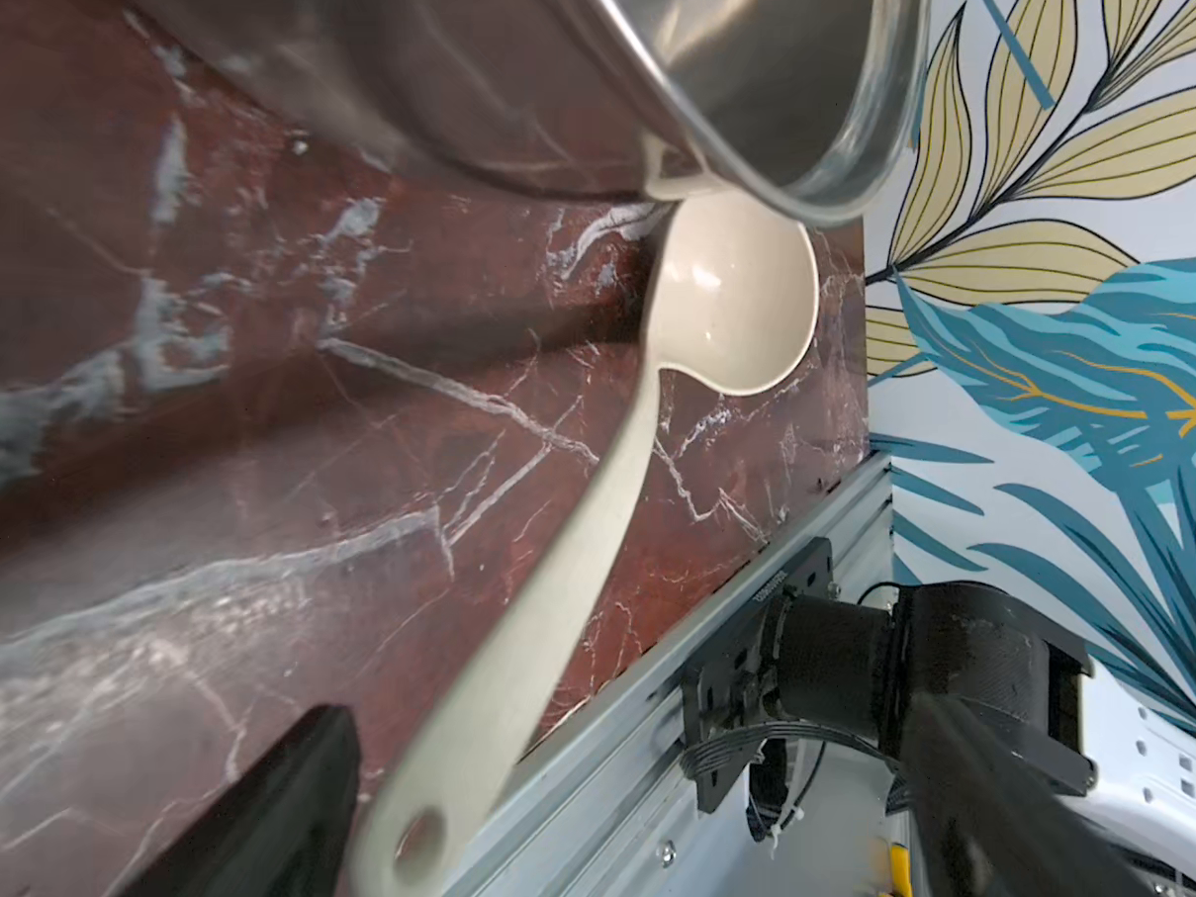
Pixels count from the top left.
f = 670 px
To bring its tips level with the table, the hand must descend 4.2 inches.
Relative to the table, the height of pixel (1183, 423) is 8.9 inches.
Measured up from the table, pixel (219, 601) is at 0.0 inches.
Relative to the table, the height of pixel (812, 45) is 3.5 inches.
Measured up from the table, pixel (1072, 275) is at 6.0 inches.
